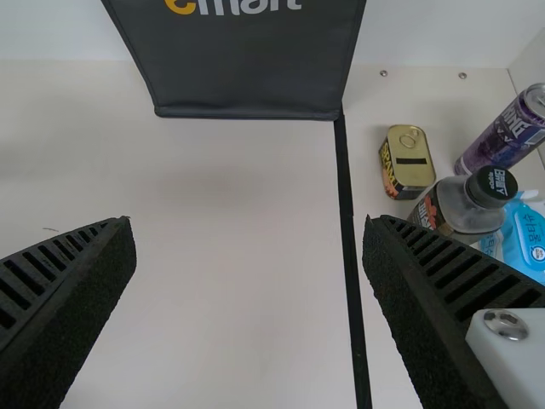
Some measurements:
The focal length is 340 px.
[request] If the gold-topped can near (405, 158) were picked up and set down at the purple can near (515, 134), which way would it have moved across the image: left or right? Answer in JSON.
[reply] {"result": "right"}
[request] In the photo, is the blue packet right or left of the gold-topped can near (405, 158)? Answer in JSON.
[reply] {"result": "right"}
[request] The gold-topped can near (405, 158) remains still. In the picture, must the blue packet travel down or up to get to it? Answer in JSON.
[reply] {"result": "up"}
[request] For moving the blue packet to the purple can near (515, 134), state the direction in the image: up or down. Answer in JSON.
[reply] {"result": "up"}
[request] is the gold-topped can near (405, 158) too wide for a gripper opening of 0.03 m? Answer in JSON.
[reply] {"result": true}
